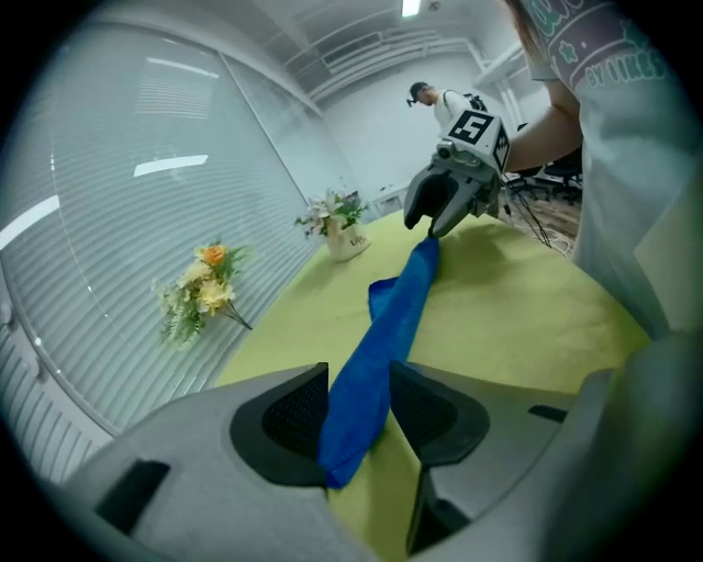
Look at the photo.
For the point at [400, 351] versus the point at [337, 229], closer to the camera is the point at [400, 351].
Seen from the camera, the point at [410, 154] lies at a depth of 204 centimeters.
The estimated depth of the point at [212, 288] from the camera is 27 centimeters.
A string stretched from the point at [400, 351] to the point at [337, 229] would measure 33 centimeters.
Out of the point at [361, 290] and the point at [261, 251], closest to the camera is the point at [361, 290].
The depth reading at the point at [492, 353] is 10 centimeters.
